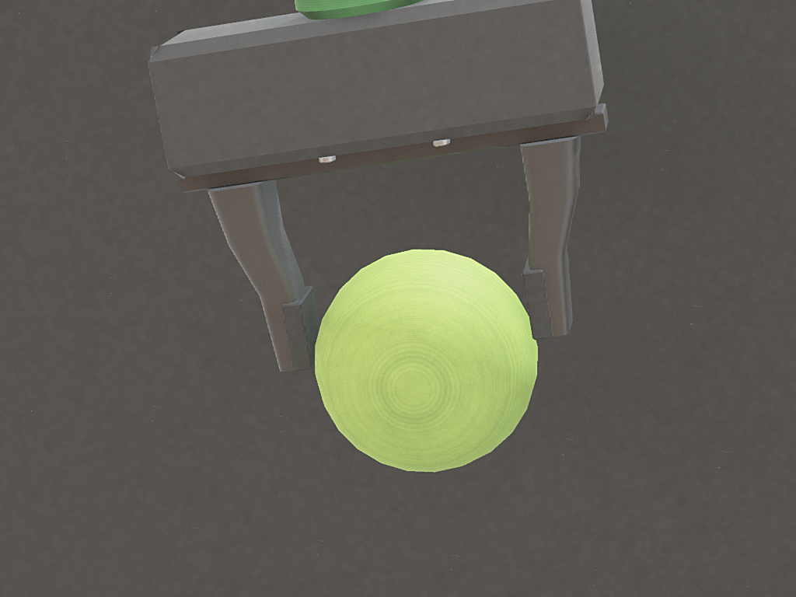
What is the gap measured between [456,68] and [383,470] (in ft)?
1.001

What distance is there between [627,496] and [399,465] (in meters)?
0.214

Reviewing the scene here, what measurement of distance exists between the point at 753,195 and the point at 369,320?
176mm

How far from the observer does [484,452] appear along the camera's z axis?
27.90 inches

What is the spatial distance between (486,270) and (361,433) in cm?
6.1

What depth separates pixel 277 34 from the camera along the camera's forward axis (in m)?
0.686

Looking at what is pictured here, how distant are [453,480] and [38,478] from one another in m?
0.210

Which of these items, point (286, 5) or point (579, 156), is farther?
point (286, 5)

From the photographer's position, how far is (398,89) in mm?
683

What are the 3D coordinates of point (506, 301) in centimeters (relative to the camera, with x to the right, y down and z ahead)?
(3.2, 0.1, 70.2)

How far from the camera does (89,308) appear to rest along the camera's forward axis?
3.199ft

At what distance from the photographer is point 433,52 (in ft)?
2.228

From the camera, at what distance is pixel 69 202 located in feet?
3.108

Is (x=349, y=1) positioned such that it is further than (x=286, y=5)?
No

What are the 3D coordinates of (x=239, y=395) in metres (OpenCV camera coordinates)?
(-0.064, 0.039, 0.965)

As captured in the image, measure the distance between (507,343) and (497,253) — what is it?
17.5 centimetres

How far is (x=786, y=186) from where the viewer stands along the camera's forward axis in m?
0.798

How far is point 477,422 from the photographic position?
69.4 centimetres

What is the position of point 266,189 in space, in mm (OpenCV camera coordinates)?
(-39, -32, 711)

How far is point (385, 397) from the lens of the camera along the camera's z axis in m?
0.691
